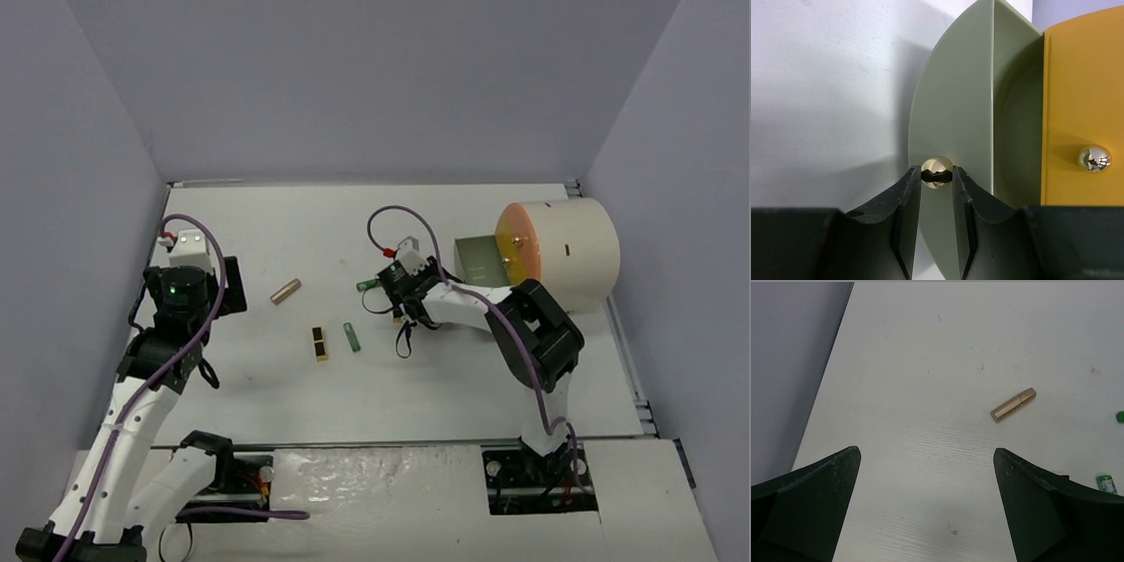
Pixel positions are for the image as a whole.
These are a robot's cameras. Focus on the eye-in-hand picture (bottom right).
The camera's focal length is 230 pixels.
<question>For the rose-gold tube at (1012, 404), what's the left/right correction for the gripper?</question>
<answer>0.129 metres to the right.</answer>
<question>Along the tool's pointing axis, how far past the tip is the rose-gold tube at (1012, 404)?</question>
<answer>0.177 metres.</answer>
